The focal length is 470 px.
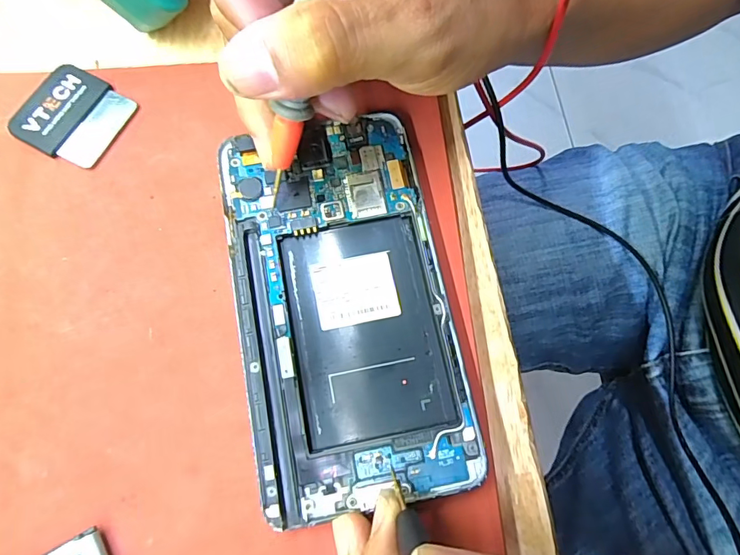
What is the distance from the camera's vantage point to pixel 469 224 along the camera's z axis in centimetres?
19.7

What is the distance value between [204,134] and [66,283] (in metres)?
0.081

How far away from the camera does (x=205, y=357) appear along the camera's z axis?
0.569ft

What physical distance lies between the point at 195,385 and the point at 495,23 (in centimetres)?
16.1

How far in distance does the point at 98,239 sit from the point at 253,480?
0.365 ft

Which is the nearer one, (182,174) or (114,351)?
(114,351)

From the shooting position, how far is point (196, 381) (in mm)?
171

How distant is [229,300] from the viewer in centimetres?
17.9

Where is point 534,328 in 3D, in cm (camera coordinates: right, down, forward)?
(12.2, 3.8, 34.8)

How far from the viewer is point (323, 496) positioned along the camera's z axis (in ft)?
0.521

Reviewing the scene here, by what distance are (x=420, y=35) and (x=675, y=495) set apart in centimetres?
35.6

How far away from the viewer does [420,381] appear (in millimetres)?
170

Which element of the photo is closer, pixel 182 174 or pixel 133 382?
pixel 133 382

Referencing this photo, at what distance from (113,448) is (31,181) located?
0.373 feet

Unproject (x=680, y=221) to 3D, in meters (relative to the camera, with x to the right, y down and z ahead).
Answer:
(0.222, -0.040, 0.334)

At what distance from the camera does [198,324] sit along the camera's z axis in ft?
0.579

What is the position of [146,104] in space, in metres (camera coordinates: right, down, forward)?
(-0.096, -0.074, 0.202)

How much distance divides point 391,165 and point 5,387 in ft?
0.543

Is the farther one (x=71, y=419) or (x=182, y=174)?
(x=182, y=174)

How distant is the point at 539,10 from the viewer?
0.172 m

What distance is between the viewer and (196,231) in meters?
0.186
